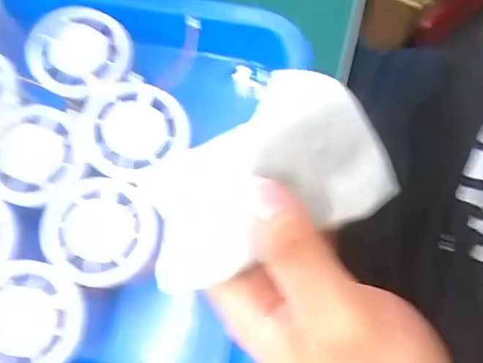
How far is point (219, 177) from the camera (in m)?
0.201
